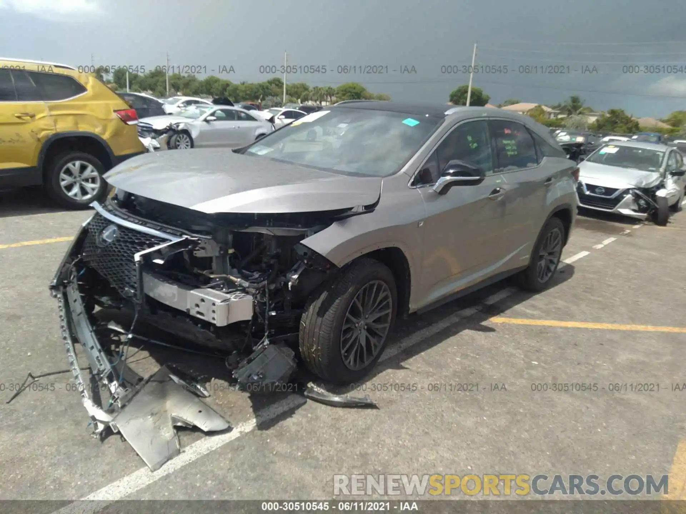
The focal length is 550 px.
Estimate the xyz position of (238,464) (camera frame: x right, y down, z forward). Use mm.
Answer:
(-554, 1104, 2902)

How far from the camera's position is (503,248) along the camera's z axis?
4.94 meters

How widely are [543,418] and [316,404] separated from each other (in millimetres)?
1518

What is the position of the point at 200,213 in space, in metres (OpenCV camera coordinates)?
(-0.85, -0.26, 3.25)

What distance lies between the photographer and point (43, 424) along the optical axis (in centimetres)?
308

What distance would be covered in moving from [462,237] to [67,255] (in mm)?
2906

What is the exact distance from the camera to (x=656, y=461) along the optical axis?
3305 mm

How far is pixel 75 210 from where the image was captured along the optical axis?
7.66 m

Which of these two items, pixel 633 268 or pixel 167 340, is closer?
pixel 167 340

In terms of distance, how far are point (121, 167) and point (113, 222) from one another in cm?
63

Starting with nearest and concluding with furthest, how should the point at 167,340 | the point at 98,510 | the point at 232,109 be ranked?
1. the point at 98,510
2. the point at 167,340
3. the point at 232,109

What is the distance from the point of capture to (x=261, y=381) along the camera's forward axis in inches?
123

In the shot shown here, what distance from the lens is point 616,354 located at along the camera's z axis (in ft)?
15.5

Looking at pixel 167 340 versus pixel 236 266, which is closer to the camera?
pixel 236 266

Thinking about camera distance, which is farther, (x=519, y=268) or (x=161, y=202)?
(x=519, y=268)

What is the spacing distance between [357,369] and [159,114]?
17295 millimetres

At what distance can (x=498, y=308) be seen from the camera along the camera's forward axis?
5.48m

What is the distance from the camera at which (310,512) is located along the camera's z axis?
2.67 metres

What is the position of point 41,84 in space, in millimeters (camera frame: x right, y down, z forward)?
(-4007, -2300, 7258)

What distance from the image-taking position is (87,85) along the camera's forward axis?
7648 mm

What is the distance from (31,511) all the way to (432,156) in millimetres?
3234

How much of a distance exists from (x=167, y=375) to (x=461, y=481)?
5.99ft

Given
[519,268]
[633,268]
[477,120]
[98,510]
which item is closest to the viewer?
[98,510]
